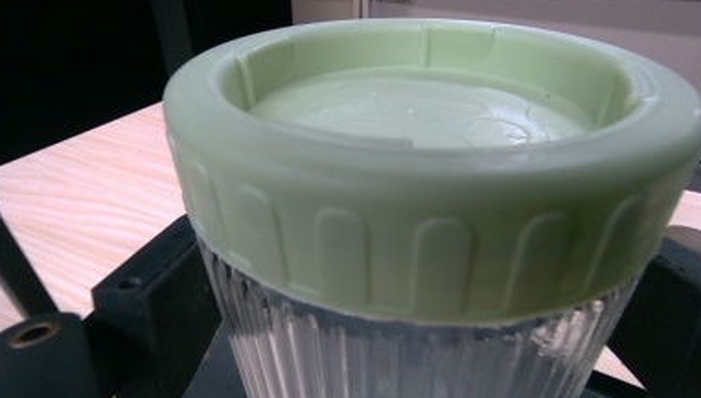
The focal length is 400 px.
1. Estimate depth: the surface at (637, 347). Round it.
3 inches
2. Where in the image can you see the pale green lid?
(431, 157)
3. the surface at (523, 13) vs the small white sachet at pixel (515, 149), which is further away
I can't spot any small white sachet.
